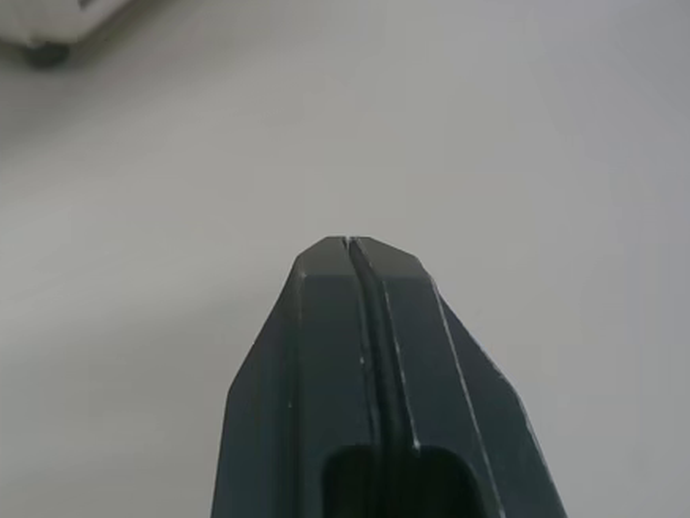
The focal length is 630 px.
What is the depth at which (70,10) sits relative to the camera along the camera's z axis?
8.18 inches

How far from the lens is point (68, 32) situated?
0.697ft

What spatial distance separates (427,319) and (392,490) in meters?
0.019

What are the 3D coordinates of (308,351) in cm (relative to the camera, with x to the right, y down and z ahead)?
(-0.4, 1.0, 6.6)

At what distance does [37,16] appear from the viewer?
0.208m

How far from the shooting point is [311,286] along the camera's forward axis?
7.5 centimetres

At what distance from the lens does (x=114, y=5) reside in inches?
8.82

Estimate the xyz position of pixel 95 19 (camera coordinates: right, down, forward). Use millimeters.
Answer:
(-92, -88, 218)

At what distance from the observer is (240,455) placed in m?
0.061

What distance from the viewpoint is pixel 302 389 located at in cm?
6.2

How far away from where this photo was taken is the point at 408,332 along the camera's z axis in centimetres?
6.8

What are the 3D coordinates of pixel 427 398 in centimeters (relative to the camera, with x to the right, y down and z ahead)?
(0.8, 1.4, 6.2)

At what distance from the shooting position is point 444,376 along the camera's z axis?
0.065 metres
